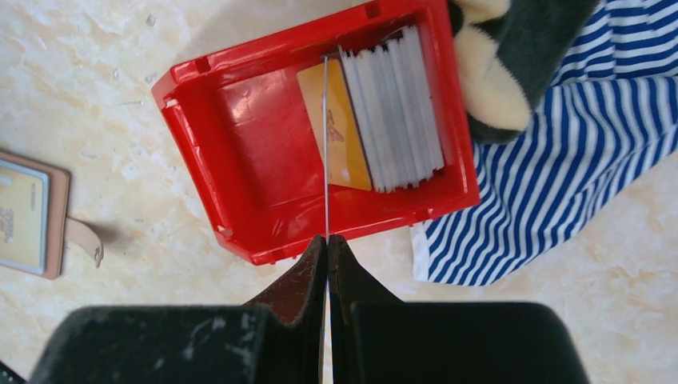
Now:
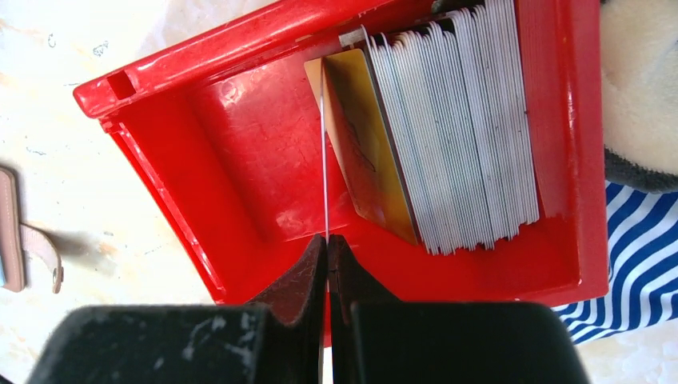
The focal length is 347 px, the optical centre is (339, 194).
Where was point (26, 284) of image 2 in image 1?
[61, 272]
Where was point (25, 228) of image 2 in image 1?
[69, 220]
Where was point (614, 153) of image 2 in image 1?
[477, 119]
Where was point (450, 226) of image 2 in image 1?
[395, 172]
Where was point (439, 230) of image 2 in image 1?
[388, 176]
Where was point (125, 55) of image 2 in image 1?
hidden
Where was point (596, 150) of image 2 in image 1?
[461, 110]
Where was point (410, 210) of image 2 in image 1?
[369, 165]
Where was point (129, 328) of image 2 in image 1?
on the gripper
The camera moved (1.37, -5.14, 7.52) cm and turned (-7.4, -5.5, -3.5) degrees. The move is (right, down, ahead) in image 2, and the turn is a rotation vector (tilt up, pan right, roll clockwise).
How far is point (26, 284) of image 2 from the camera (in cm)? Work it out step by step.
Match in image 1: (61, 272)
Lens distortion: small
Without the rotation = (61, 272) rotated by (7.4, 5.5, 3.5) degrees = (113, 208)
Parallax in x = 113 - 26 = 87 px
Pixels from centre = 113 - 339 = -226 px
Depth = (focal length * move right - pixels from centre * move ahead) / parallax = (347 * 1.37 - (-226) * 7.52) / 87 = (475.39 - (-1699.52)) / 87 = 2174.91 / 87 = 25.0 cm
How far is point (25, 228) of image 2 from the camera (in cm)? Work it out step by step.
Match in image 1: (69, 220)
Lens distortion: small
Without the rotation = (69, 220) rotated by (7.4, 5.5, 3.5) degrees = (119, 160)
Parallax in x = 119 - 25 = 94 px
Pixels from centre = 119 - 339 = -220 px
Depth = (focal length * move right - pixels from centre * move ahead) / parallax = (347 * 1.37 - (-220) * 7.52) / 94 = (475.39 - (-1654.4)) / 94 = 2129.79 / 94 = 22.7 cm
